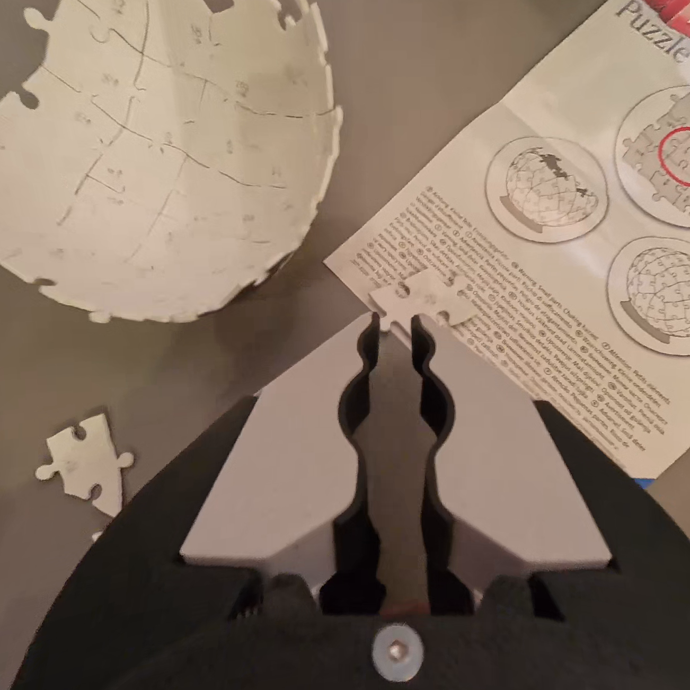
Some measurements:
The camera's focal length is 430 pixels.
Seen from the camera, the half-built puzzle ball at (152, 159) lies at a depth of 6.9 inches.
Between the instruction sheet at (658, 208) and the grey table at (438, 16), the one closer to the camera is the instruction sheet.
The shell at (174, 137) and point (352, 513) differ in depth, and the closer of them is point (352, 513).
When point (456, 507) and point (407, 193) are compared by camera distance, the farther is point (407, 193).
